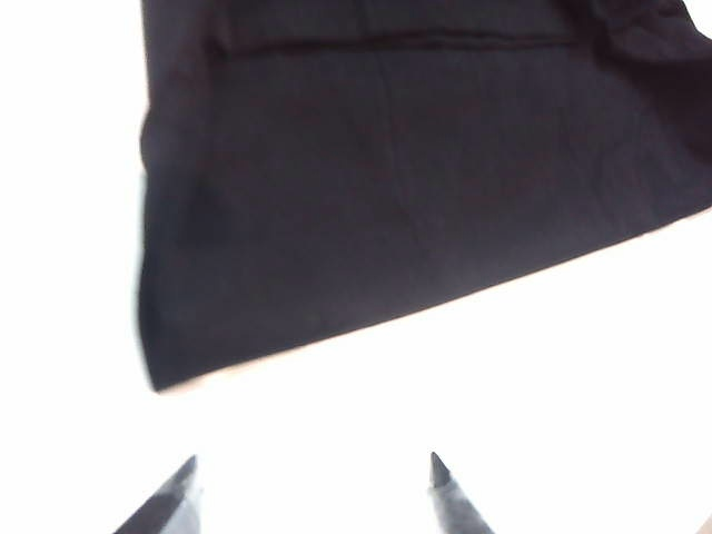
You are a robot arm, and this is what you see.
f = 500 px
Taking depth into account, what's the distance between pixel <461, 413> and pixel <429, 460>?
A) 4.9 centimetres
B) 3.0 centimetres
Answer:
B
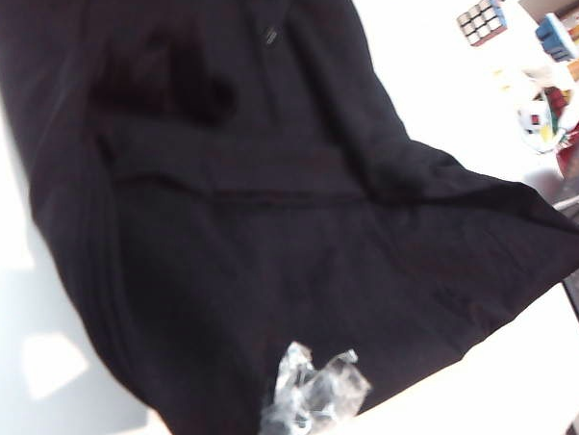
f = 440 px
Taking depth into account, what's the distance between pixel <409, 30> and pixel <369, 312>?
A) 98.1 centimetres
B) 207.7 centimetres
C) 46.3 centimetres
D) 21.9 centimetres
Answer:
C
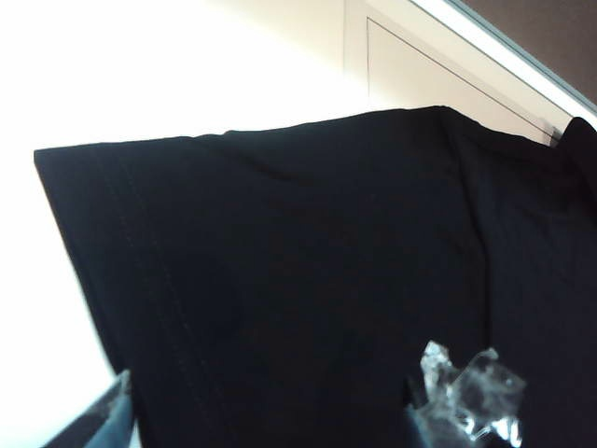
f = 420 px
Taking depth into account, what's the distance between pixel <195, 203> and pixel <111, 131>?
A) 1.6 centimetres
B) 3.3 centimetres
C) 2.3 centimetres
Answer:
B
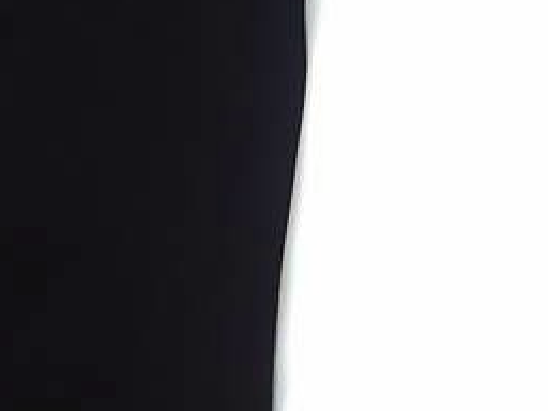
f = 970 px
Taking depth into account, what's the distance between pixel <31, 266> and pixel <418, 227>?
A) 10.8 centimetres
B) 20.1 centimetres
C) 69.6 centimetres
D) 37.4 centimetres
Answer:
A
